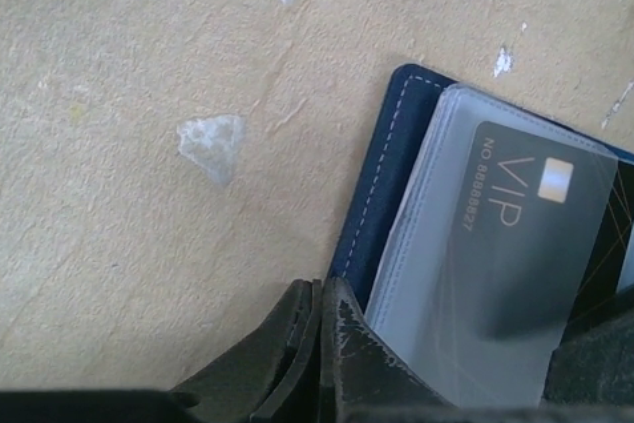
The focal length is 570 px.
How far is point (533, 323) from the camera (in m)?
0.159
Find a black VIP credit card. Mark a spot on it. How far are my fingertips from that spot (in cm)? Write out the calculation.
Where the fingertips would meet: at (322, 292), depth ≈ 14.8 cm
Black VIP credit card: at (529, 256), depth ≈ 15.7 cm
Ahead = object depth - fingertip depth = 15.7 - 14.8 = 0.9 cm
Right of the fingertips ≈ 5.6 cm
Down from the fingertips ≈ -0.8 cm
Straight-line distance = sqrt(ahead^2 + right^2 + down^2) = sqrt(0.9^2 + 5.6^2 + (-0.8)^2) = 5.7 cm
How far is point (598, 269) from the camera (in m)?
0.161
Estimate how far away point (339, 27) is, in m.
0.150
